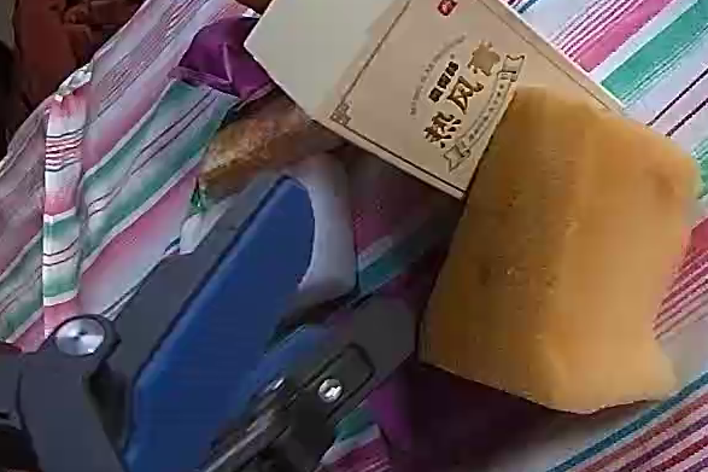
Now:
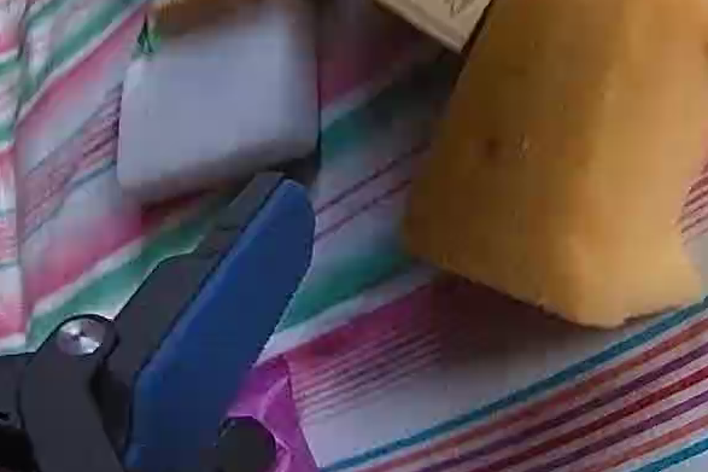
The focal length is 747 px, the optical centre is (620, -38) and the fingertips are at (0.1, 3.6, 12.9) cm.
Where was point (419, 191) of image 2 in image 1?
[433, 313]
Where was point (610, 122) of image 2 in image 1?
[570, 250]
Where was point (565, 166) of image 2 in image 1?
[541, 286]
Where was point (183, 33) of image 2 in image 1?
[232, 193]
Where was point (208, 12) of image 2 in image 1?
[252, 175]
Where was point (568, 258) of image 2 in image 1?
[542, 355]
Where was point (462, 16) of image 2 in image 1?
[459, 170]
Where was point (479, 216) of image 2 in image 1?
[479, 329]
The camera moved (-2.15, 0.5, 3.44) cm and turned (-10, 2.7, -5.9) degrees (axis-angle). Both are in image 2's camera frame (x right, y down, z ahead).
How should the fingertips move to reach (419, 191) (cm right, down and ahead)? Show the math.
In image 1: (433, 313)
Lens distortion: too large to triangulate
Depth ≈ 15.5 cm
Right of the camera ≈ -4.4 cm
Down from the camera ≈ 5.1 cm
Offset = (right, down, depth) - fingertips = (-4.4, 5.1, 15.5) - (0.1, 3.6, 12.9) = (-4.5, 1.5, 2.6) cm
Would the fingertips close on that exact spot? no
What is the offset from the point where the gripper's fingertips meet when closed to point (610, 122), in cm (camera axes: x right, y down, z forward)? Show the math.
In image 1: (570, 250)
Lens distortion: large, but it has little effect on this depth
With the camera's turn undone = (570, 250) rotated by (10, -2.7, 5.9) degrees = (516, 102)
Parallax in x = 516 - 610 = -94 px
Pixels from centre = 516 - 620 = -104 px
Depth = (focal length × move right - pixels from centre × move ahead) / parallax = (747 × (-2.15) - (-104) × 3.44) / (-94) = (-1606.05 - (-357.76)) / (-94) = -1248.29 / (-94) = 13.3 cm
Right of the camera = (x - centre x) × depth / focal length = (610 - 620) × 13.3 / 747 = -0.2 cm
Down from the camera = (y - centre y) × depth / focal length = (122 - (-38)) × 13.3 / 747 = 2.8 cm
Offset = (right, down, depth) - fingertips = (-0.2, 2.8, 13.3) - (0.1, 3.6, 12.9) = (-0.3, -0.8, 0.4) cm
Would the fingertips close on that exact spot? maybe
